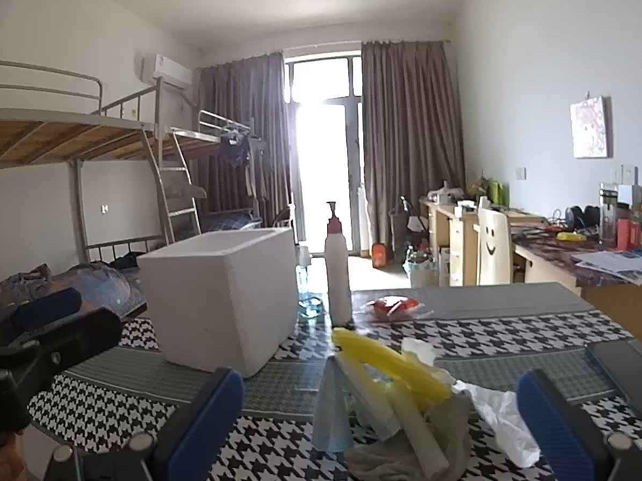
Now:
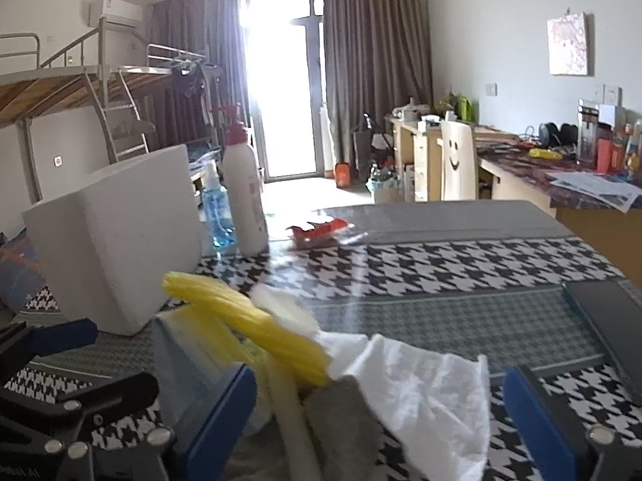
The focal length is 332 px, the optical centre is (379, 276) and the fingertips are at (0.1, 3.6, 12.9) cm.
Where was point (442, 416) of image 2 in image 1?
[509, 427]
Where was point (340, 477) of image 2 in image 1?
[457, 454]
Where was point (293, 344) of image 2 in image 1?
[430, 373]
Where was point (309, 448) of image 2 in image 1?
[433, 441]
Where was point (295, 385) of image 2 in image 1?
[416, 406]
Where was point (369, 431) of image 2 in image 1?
[467, 435]
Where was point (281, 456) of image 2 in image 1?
[409, 452]
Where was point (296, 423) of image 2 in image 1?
[421, 427]
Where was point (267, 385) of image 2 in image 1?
[393, 408]
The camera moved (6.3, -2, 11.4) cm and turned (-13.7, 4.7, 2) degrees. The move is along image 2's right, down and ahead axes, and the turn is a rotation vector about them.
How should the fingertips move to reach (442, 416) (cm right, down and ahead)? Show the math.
In image 1: (509, 427)
Lens distortion: too large to triangulate
Estimated depth ≈ 19.8 cm
Right of the camera ≈ 4.0 cm
Down from the camera ≈ 9.1 cm
From the fingertips = (right, down, depth) - fingertips = (4.0, 9.1, 19.8) - (0.1, 3.6, 12.9) = (3.9, 5.5, 6.9) cm
Between the fingers? no
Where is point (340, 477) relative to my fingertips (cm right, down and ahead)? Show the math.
In image 1: (457, 454)
Lens distortion: large, but it mostly cancels out here
Corrected for the turn = (457, 454) rotated by (13.7, -4.7, -2) degrees = (427, 358)
Parallax in y = 358 - 477 = -119 px
Pixels from centre = 358 - 276 = 82 px
Depth = (focal length · move down - pixels from centre · move ahead) / parallax = (332 · (-2) - 82 · 11.4) / (-119) = (-664 - 934.8) / (-119) = -1598.8 / (-119) = 13.4 cm
Right of the camera ≈ -1.8 cm
Down from the camera ≈ 9.4 cm
From the fingertips = (right, down, depth) - fingertips = (-1.8, 9.4, 13.4) - (0.1, 3.6, 12.9) = (-1.9, 5.8, 0.5) cm
Between the fingers? no
